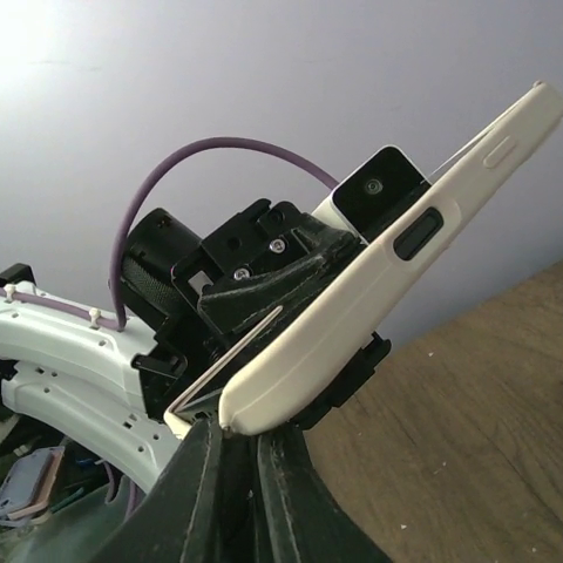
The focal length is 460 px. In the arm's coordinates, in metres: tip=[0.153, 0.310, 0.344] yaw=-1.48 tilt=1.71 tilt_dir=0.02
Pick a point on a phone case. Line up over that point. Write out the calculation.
Phone case: pixel (363, 305)
Spot straight below the gripper: below the picture
Offset right in the picture ≈ 0.037 m
Offset up in the picture ≈ 0.007 m
Picture right, in the arm's axes = (cos(yaw), sin(yaw)) = (cos(-1.48), sin(-1.48)) = (0.091, -0.996)
Picture up, in the arm's axes = (-sin(yaw), cos(yaw)) = (0.996, 0.091)
Move = offset right × picture right + offset up × picture up = 0.037 × (0.091, -0.996) + 0.007 × (0.996, 0.091) = (0.010, -0.036) m
Goal = tip + move = (0.153, 0.310) + (0.010, -0.036) = (0.163, 0.274) m
Length of the move = √(0.010² + (-0.036)²) = 0.037 m
Lined up before moving (within 0.02 m)? 0.037 ≥ 0.02, so no
